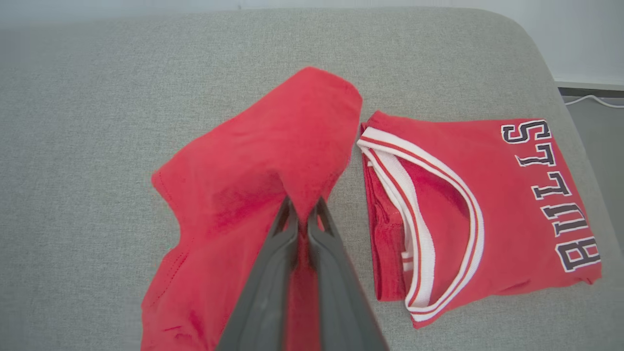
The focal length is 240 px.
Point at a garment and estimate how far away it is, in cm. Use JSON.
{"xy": [481, 234], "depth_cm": 19.2}
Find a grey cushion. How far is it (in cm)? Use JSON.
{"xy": [120, 87], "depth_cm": 26.4}
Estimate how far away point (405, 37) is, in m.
0.299
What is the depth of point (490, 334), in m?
0.197
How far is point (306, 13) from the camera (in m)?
0.320
